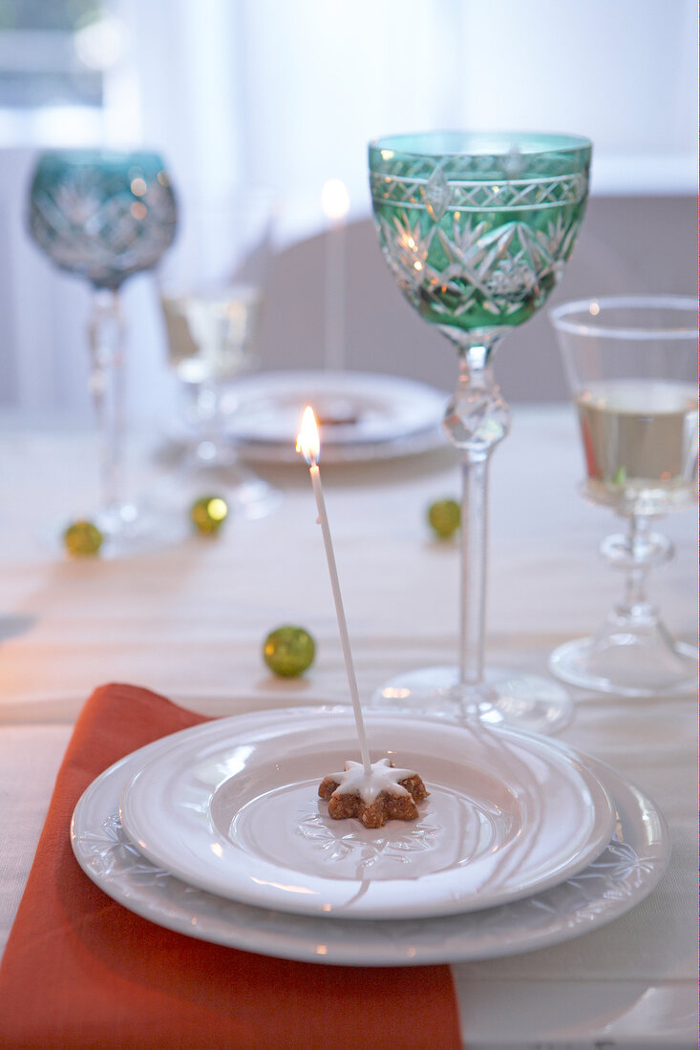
Measure the white candle @ <312, 458> for me, longest side. In millimetres, please.
=> 138
